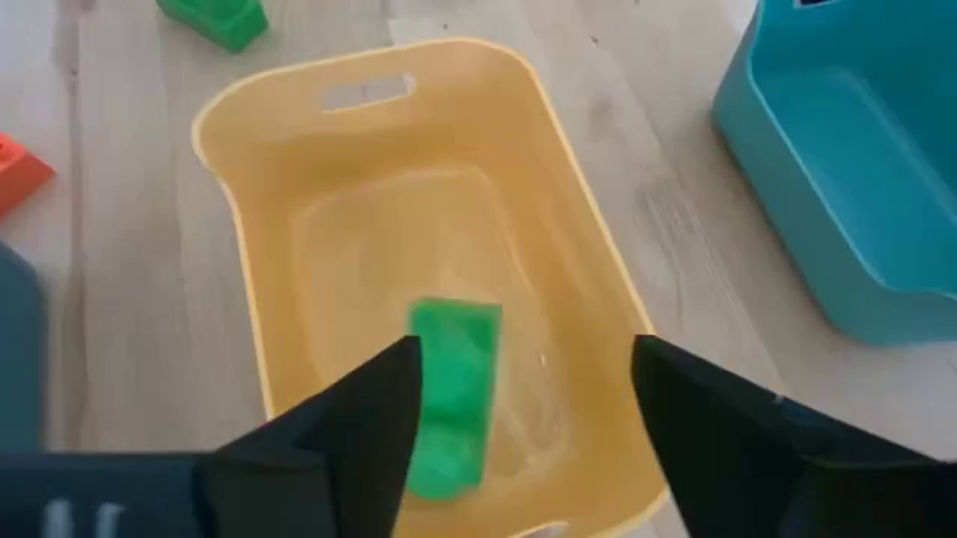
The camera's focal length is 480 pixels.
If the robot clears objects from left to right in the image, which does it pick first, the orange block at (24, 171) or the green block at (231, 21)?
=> the orange block
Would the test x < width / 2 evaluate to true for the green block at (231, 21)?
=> yes
